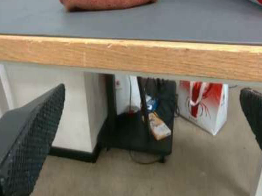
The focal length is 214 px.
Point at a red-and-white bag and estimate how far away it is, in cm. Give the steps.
Pixel: (203, 104)
Edges: (177, 106), (227, 110)
Apparent size = √((227 − 177)² + (110 − 106)²) = 50 px
Physical size ≈ 31.1 cm
Distance = focal length × physical size / apparent size = 214 × 31.1 / 50 = 133.1 cm
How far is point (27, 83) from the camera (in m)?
1.090
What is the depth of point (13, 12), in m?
0.330
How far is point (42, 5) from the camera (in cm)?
36.4
